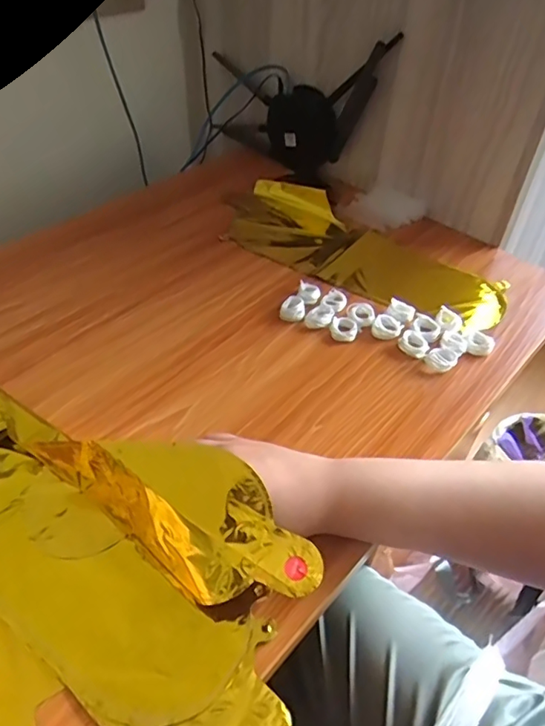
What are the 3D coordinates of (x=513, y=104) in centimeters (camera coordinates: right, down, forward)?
(27.0, -29.0, 60.0)

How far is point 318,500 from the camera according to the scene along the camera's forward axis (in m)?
0.37

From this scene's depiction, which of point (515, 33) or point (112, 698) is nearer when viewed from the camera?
point (112, 698)

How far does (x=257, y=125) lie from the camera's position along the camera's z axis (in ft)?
2.78

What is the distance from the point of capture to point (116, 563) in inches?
15.23

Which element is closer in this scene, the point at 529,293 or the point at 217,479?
the point at 217,479

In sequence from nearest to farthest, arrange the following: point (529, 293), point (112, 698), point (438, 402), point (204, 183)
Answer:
point (112, 698), point (438, 402), point (529, 293), point (204, 183)

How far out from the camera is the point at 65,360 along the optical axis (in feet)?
1.73

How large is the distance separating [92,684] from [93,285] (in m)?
0.40

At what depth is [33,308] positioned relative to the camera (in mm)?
565

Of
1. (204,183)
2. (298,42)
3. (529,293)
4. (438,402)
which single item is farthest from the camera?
(204,183)

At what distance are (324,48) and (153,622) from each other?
70.4 cm

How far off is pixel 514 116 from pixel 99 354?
1.733 ft

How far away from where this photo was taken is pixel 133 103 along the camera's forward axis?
962 mm

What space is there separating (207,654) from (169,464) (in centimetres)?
12.5

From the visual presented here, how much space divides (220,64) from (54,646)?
819mm

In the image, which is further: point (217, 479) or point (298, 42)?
point (298, 42)

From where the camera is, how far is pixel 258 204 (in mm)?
765

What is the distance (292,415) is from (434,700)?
1.013 feet

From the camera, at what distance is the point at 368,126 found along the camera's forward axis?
28.54 inches

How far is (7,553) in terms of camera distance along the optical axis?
38.5cm

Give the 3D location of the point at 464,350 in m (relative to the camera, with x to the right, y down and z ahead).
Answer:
(0.194, -0.012, 0.540)

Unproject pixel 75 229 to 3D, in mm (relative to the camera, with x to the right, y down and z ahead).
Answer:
(-252, -171, 686)
